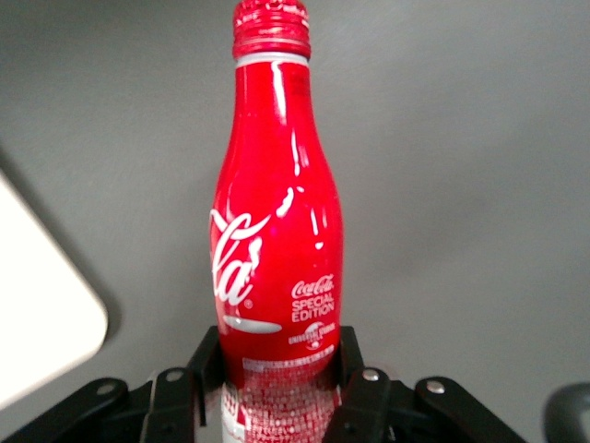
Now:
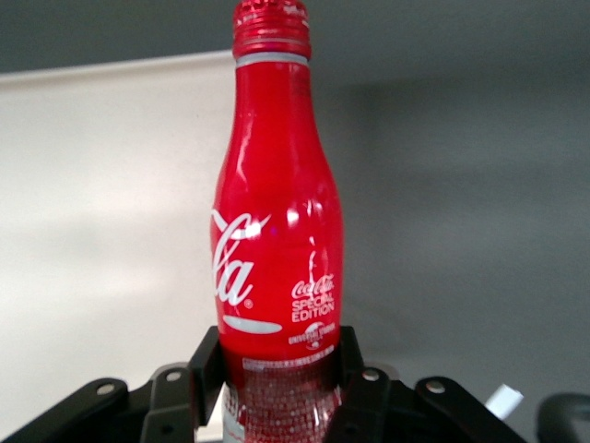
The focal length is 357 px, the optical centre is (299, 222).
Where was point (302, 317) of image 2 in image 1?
moved
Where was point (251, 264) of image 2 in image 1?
moved
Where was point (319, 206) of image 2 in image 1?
moved
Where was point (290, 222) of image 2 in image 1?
moved
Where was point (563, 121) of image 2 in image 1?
[172, 15]
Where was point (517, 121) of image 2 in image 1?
[135, 31]
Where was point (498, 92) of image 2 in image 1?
[106, 15]
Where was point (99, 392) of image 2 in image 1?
on the gripper
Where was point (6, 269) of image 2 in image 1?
out of view
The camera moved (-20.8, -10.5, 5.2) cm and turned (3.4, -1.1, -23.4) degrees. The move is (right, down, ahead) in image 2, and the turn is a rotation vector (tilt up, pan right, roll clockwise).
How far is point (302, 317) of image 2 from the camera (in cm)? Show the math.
Same point in image 1: it moved, so can't triangulate
Depth by eye: about 11.7 cm
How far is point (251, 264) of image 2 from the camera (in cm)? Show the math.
Same point in image 1: it moved, so can't triangulate
Depth by eye: about 11.3 cm
